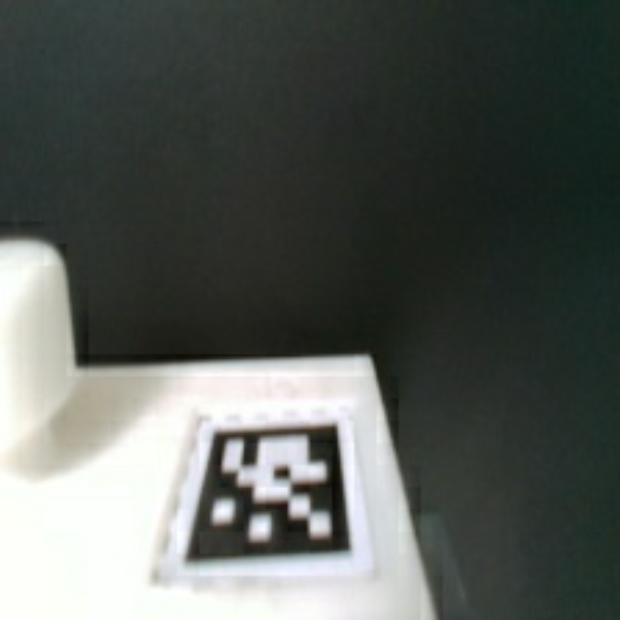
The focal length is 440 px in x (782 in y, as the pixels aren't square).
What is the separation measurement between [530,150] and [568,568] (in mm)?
61

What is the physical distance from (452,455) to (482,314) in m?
0.020

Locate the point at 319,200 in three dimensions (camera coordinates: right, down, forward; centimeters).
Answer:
(0.1, -1.3, 9.4)

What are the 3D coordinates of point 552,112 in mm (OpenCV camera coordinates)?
(50, -23, 93)

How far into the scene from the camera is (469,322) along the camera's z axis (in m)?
0.099

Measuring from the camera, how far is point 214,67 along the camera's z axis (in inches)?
3.50

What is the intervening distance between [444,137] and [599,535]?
7.0 cm

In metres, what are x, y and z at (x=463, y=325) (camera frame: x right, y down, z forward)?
(0.034, 0.003, 0.099)

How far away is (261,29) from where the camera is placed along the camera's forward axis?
0.289 feet

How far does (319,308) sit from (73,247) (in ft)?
0.175

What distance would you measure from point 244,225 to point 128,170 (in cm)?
2.5

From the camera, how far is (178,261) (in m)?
0.095

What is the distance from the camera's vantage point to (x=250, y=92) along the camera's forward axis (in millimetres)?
90

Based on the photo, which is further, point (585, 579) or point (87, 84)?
point (585, 579)

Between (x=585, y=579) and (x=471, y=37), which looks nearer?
(x=471, y=37)

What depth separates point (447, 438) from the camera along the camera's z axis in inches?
4.08

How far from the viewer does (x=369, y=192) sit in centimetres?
9.4

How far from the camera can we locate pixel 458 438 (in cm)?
10.4

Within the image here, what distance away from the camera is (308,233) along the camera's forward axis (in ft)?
0.311

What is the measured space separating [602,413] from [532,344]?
0.021 meters
